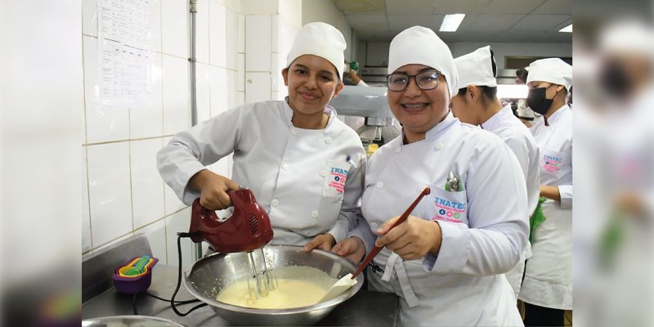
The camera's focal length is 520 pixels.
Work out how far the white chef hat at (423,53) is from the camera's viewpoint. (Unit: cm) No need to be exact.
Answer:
Approximately 134 centimeters
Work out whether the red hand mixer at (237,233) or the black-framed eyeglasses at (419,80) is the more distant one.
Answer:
The black-framed eyeglasses
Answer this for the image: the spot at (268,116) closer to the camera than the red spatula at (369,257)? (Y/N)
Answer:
N
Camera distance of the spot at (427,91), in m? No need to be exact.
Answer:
Approximately 1.34 meters
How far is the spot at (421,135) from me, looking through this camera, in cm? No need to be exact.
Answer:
Approximately 142 centimeters
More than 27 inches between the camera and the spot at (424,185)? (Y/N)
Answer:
Y
